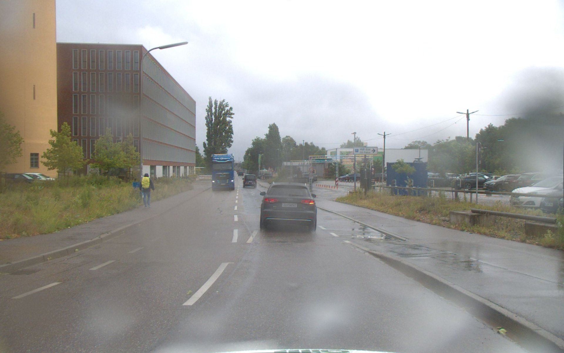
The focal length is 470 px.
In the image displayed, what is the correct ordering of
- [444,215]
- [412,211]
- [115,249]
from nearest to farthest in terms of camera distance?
[115,249] < [444,215] < [412,211]

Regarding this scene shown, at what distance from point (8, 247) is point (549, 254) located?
1092cm

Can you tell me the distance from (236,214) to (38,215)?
25.6 feet

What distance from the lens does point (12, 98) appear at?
199ft

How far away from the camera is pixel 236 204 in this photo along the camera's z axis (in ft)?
89.1

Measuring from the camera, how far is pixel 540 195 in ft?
52.3

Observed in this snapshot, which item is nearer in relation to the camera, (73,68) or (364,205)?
(364,205)

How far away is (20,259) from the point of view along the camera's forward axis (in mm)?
8686

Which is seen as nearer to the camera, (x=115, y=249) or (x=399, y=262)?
(x=399, y=262)

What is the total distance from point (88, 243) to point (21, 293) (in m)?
5.34

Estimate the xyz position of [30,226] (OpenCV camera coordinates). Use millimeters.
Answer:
(-7028, 1375, 13007)

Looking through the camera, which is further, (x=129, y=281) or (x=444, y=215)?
(x=444, y=215)

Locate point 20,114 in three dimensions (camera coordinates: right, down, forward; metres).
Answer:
(-34.15, -7.18, 60.86)

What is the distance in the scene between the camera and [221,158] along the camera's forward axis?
53737mm

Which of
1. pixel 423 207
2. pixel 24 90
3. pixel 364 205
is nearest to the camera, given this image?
pixel 423 207

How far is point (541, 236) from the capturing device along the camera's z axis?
36.1 feet

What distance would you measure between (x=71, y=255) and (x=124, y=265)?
220 cm

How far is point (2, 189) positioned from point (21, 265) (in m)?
24.6

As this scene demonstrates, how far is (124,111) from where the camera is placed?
249 ft

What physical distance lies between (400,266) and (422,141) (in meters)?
22.9

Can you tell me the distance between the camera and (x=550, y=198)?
16306mm

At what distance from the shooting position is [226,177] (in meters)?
53.6

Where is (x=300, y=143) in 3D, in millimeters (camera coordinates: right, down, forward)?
(919, -1862, 30863)
